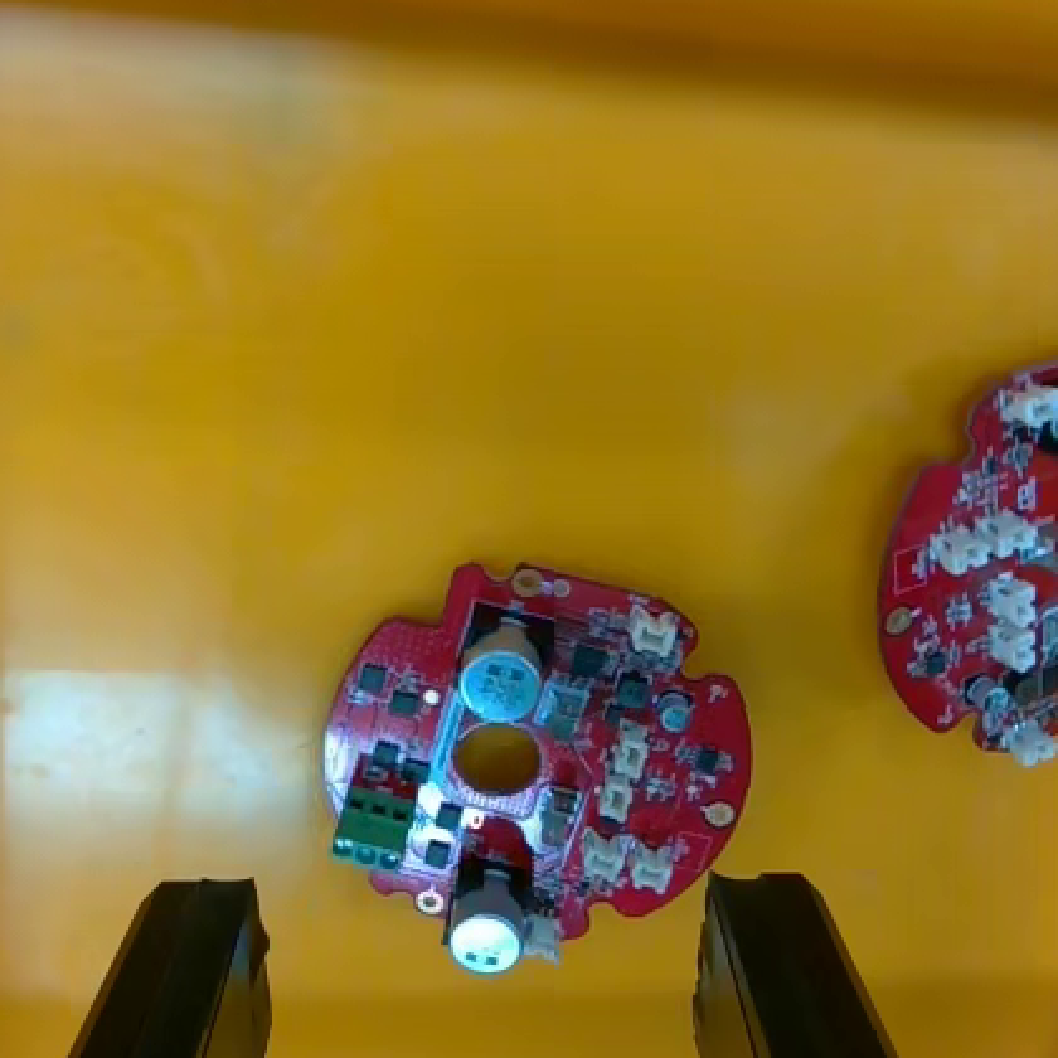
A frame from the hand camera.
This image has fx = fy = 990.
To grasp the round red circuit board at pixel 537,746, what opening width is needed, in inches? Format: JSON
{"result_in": 3.6}
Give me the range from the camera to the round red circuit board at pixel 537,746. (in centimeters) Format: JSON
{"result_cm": 21.5}
